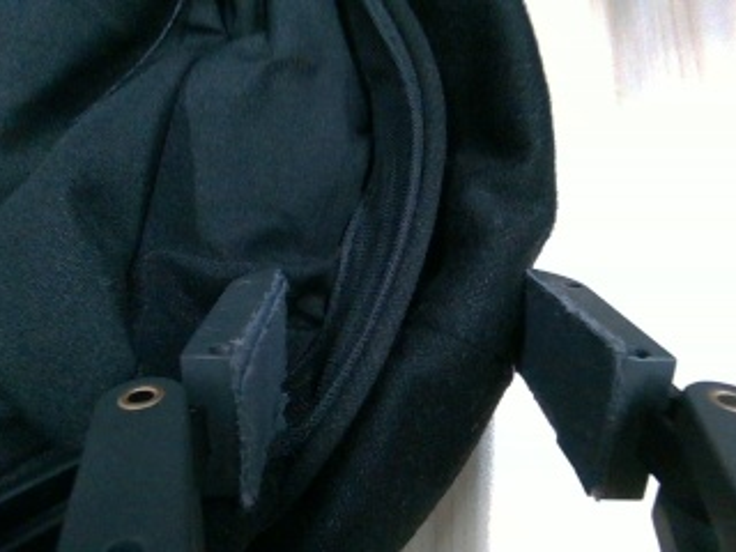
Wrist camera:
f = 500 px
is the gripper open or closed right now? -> it's open, with the two fingers spread apart.
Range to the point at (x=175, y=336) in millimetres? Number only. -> 84
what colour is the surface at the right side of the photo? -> it's a very bright white.
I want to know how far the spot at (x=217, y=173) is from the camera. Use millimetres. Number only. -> 90
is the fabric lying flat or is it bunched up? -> bunched up and creased
